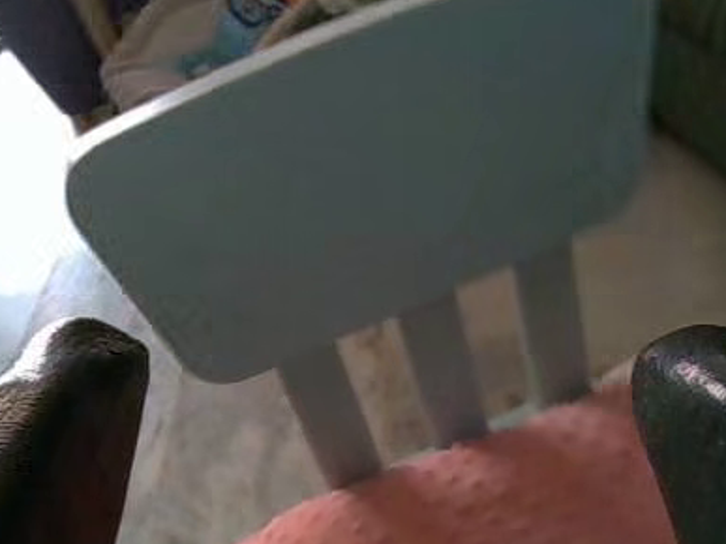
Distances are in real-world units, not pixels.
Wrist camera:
The distance of the spot at (171, 212) from the spot at (565, 92) is about 25.0 centimeters.
Measured from the camera, the spot at (565, 92) is 48.0 centimeters away.
The camera is separated from the spot at (304, 177) by 45.0 centimeters.
Subtracting the depth of the spot at (606, 188) from that of the spot at (164, 75) gives 82.8 centimeters.
The estimated depth of the spot at (171, 212) from the camera is 43.3 centimeters.
The z-distance from the camera to the spot at (610, 430) is 53.5 centimeters.
